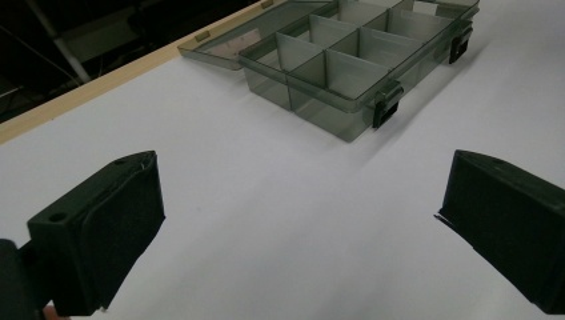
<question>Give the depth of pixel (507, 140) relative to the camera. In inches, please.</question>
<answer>Approx. 8.1 in.</answer>
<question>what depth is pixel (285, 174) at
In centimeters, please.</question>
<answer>Approx. 21.3 cm.</answer>
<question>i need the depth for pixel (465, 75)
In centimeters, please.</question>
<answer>Approx. 26.4 cm.</answer>
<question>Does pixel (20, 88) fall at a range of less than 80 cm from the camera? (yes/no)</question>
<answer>No.</answer>
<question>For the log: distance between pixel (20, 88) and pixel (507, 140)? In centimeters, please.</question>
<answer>Approx. 210.9 cm.</answer>
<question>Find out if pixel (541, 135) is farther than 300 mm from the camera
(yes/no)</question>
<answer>No.</answer>
